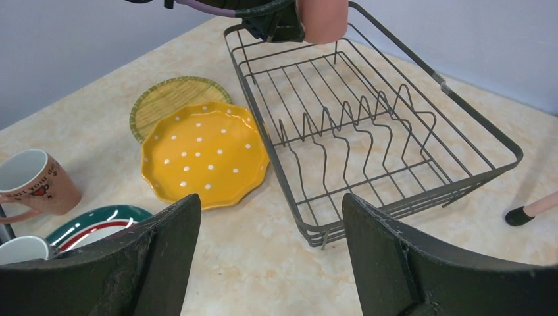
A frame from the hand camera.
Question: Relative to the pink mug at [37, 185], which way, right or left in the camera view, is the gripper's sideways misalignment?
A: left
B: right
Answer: B

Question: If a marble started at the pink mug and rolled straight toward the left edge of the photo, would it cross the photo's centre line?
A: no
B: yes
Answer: A

